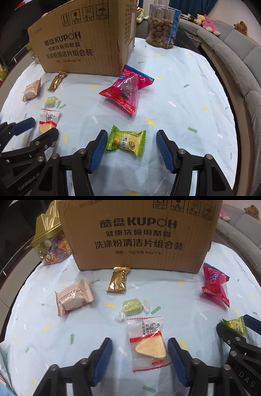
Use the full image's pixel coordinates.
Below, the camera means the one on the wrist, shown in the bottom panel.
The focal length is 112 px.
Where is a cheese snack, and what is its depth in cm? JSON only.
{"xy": [147, 344], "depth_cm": 11.7}
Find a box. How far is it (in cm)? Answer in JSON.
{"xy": [139, 229], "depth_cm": 12.3}
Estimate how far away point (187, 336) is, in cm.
12.8
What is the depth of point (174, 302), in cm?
15.3
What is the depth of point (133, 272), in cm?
18.6
